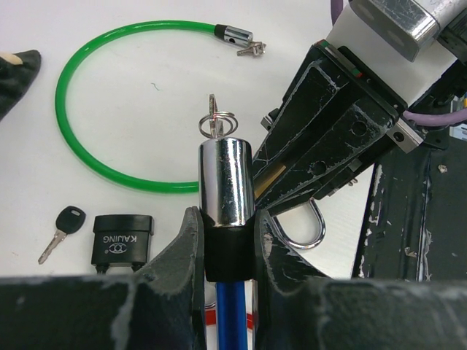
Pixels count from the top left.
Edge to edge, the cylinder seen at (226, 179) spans 23mm.
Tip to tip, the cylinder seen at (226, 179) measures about 38mm.
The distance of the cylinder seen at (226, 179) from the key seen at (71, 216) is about 264mm.
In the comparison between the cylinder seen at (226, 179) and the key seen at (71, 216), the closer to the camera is the cylinder.
